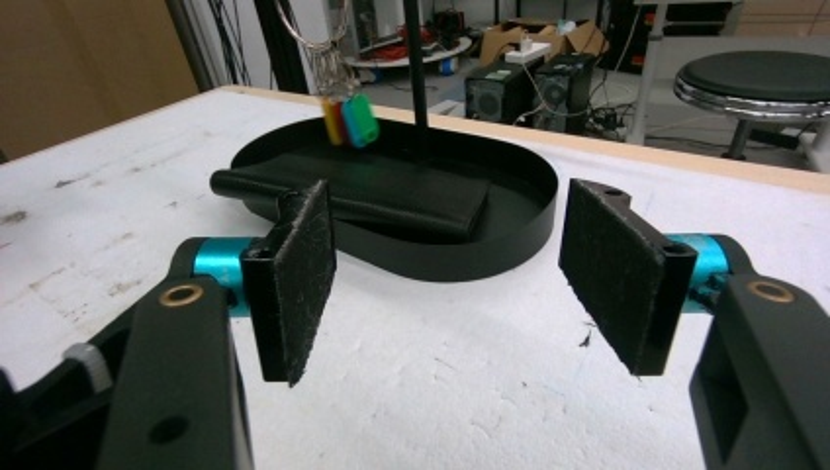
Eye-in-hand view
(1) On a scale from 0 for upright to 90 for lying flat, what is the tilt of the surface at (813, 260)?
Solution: Roughly 90°.
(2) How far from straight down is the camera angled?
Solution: Roughly 55°.
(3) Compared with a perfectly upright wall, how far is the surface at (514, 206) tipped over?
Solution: Roughly 89°.
